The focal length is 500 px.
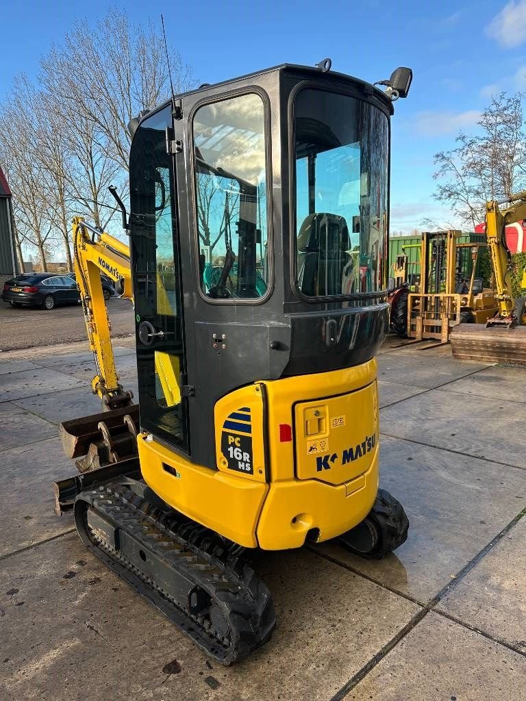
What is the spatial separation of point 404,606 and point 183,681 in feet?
4.29

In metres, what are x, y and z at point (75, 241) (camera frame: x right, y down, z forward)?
(-1.58, -0.92, 4.25)

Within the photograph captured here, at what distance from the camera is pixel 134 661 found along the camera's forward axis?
253 cm

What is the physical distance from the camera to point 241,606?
245cm

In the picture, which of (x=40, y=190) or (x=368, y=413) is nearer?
(x=368, y=413)

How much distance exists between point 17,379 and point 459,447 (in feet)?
24.5

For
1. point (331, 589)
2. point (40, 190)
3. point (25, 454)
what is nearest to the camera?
point (331, 589)

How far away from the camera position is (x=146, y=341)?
116 inches

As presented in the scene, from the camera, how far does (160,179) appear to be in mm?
2689

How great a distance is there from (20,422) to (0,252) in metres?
20.2

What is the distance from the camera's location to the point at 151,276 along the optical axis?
2.93 meters

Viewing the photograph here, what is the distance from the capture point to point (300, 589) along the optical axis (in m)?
3.10

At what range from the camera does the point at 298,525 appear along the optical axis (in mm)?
2477

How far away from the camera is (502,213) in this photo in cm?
1037

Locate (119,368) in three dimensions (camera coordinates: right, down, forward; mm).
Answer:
(-2730, 345, 9602)

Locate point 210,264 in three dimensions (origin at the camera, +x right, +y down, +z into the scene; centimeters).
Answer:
(-25, -42, 245)

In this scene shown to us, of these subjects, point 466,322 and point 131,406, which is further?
point 466,322

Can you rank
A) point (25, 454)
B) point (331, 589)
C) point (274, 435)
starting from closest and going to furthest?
point (274, 435), point (331, 589), point (25, 454)

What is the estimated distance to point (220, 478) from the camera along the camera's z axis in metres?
2.50

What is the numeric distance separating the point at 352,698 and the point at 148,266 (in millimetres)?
2414

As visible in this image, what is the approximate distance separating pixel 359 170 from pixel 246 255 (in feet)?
2.44

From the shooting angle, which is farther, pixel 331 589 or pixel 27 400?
pixel 27 400

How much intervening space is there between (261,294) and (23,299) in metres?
21.3
